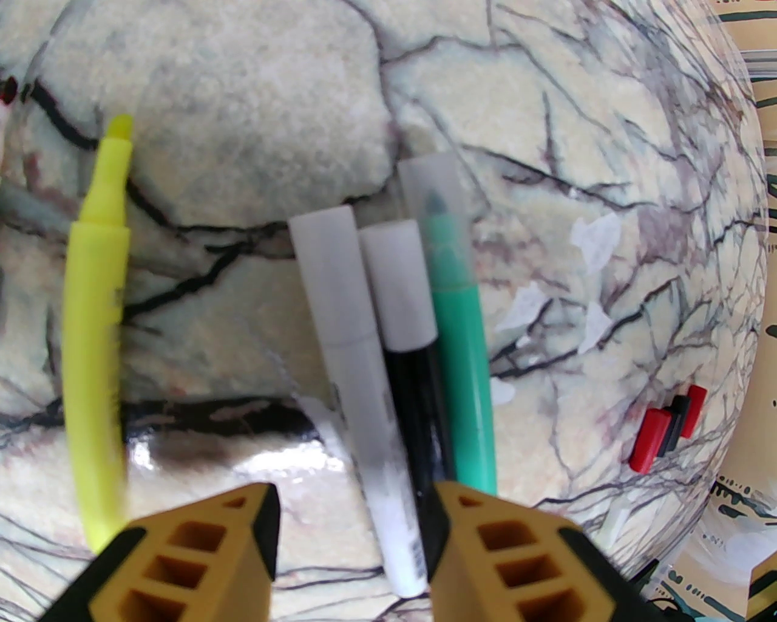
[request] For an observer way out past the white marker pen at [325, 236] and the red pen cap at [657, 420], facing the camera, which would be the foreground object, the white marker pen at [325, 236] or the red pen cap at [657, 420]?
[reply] the red pen cap
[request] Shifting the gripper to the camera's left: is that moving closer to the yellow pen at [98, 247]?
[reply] yes
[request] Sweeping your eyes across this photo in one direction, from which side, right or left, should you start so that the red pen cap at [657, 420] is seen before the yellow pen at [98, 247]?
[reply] right
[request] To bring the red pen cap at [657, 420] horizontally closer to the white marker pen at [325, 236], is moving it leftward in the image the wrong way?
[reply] no
